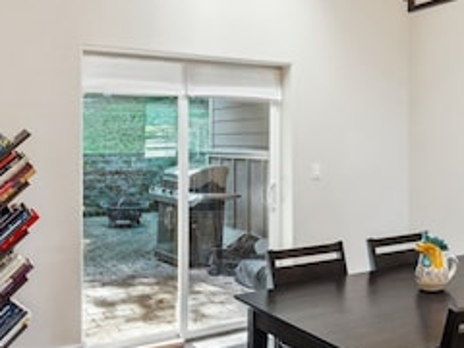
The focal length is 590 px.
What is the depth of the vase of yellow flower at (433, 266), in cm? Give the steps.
Edges: (431, 235), (431, 292)
Real size ≈ 25.6 cm
Size in pixels = 292 − 235 = 57 px
Depth = focal length × real size / size in pixels = 590 × 25.6 / 57 = 265.0 cm
